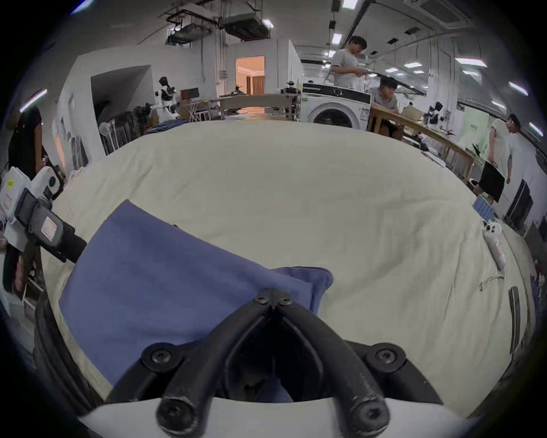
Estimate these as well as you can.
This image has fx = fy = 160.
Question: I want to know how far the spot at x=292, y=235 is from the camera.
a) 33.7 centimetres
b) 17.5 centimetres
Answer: b) 17.5 centimetres

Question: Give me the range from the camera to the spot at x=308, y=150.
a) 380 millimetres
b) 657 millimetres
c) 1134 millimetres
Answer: a) 380 millimetres

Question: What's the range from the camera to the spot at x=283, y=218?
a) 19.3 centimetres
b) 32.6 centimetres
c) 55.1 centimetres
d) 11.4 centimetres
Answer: a) 19.3 centimetres

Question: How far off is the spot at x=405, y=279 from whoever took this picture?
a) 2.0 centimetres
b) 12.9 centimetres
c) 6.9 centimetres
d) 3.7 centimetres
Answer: b) 12.9 centimetres

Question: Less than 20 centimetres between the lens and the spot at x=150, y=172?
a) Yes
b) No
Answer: b) No

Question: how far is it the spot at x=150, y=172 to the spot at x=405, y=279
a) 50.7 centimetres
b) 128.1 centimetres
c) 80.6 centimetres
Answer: a) 50.7 centimetres

